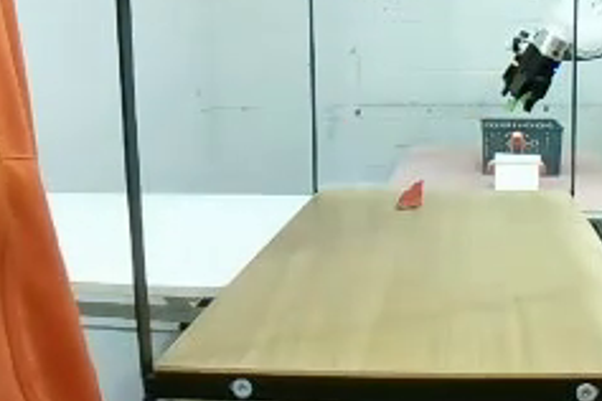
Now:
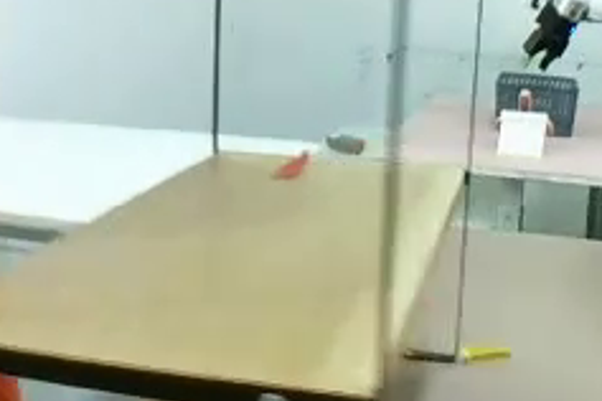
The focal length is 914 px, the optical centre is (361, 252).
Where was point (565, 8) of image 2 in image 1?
[548, 49]
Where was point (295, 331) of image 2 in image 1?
[555, 329]
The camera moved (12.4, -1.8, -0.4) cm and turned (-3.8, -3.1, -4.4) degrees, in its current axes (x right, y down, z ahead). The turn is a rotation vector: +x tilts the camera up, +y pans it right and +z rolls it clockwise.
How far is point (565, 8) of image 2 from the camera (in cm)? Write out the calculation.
Match in image 1: (548, 49)
Lens distortion: too large to triangulate
Depth ≈ 201.1 cm
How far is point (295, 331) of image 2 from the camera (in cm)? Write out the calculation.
Match in image 1: (555, 329)
Lens distortion: small
With the camera's turn undone = (555, 329) rotated by (3.8, 3.1, 4.4) degrees = (602, 286)
Shift in x = 602 - 295 = 307 px
Pixels from centre = 602 - 361 = 241 px
Depth = (focal length * move right - pixels from centre * move ahead) / shift = (914 * 12.4 - 241 * (-0.4)) / 307 = (11333.6 - (-96.4)) / 307 = 11430 / 307 = 37.2 cm
